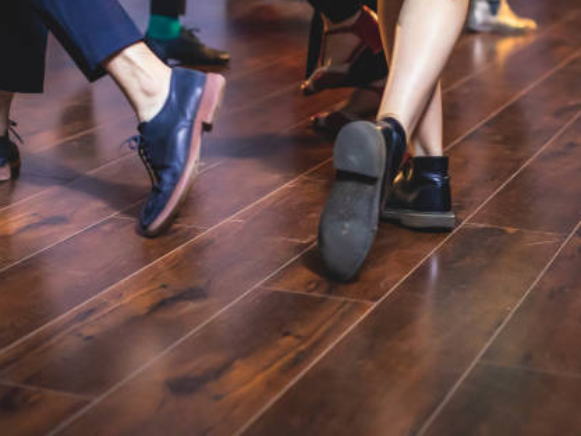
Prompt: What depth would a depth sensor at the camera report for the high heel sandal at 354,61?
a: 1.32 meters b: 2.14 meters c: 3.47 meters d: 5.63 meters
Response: c

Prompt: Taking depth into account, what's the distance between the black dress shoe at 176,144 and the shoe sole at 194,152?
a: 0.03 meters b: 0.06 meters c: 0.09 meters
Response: a

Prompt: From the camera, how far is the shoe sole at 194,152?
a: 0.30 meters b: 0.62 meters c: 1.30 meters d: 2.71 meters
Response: d

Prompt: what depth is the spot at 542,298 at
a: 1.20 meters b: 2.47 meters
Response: b

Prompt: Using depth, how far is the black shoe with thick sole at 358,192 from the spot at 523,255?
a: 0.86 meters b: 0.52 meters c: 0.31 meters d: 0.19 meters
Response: c

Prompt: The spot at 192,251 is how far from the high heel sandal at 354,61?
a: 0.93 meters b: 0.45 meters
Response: a

